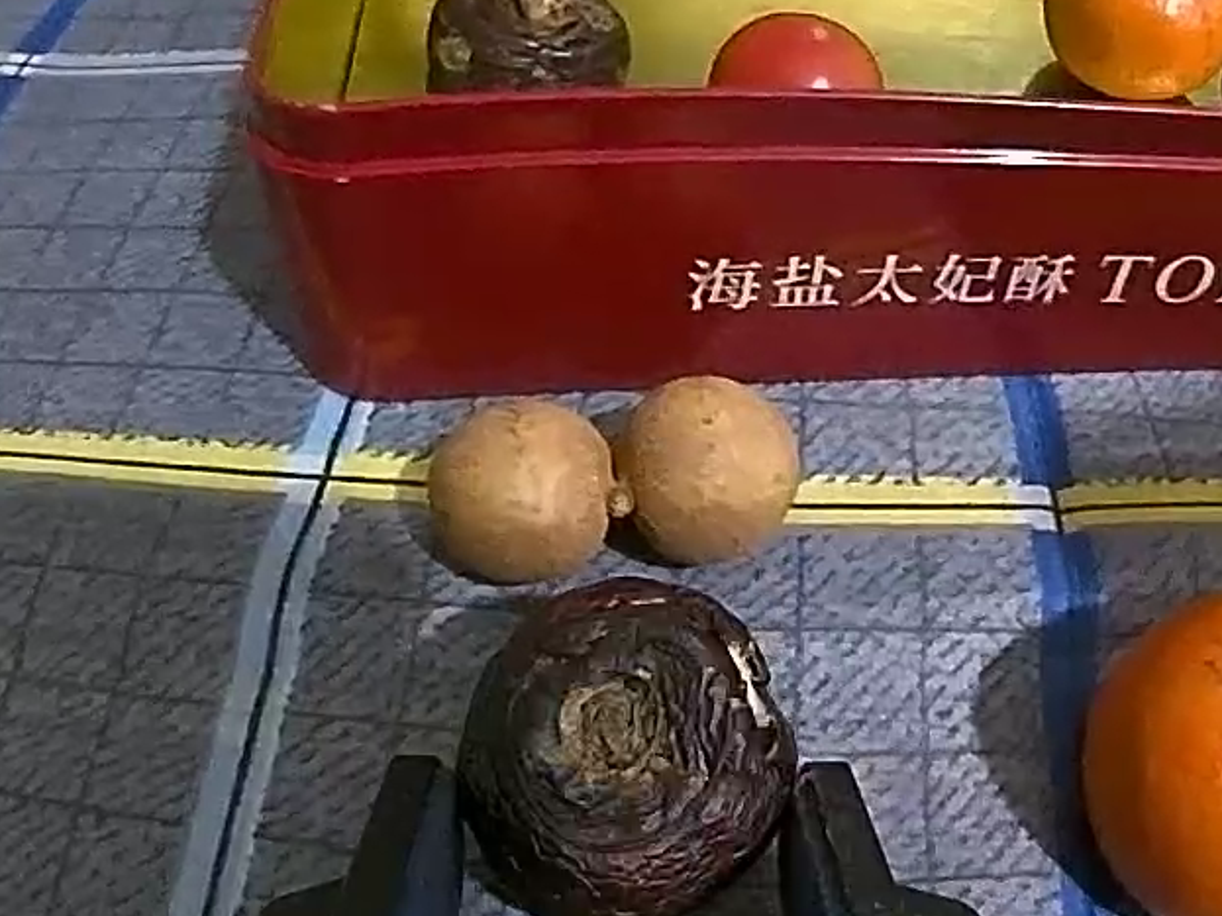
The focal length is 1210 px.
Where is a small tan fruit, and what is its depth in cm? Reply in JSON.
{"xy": [711, 465], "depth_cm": 14.7}
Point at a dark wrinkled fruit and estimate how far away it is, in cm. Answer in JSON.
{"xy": [624, 765], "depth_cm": 11.2}
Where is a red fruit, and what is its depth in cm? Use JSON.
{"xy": [787, 50], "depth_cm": 19.1}
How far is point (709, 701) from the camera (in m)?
0.11
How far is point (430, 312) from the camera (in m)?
0.17
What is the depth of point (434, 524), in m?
0.15
